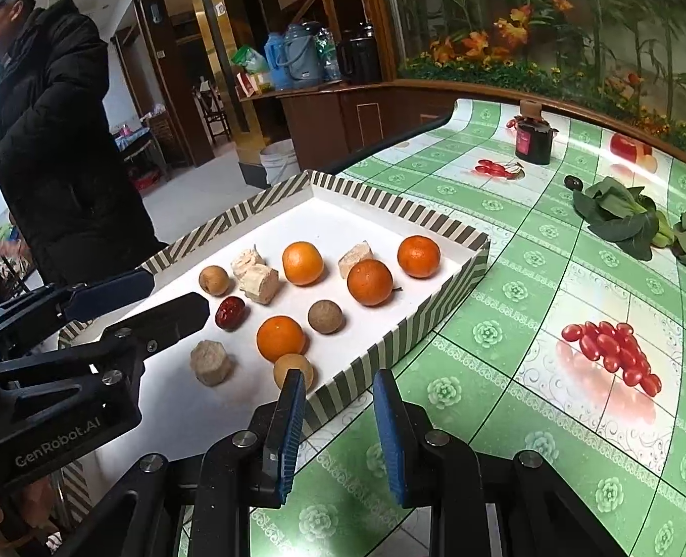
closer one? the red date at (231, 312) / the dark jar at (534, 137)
The red date, I think.
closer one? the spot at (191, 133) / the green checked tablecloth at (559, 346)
The green checked tablecloth at (559, 346), I think.
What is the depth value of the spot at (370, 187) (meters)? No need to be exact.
0.28 meters, roughly.
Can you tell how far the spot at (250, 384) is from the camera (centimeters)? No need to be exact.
19 centimeters or so.
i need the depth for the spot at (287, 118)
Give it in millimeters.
Close to 1542 millimeters.
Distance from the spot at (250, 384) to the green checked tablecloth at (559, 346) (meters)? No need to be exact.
roughly 0.21 meters
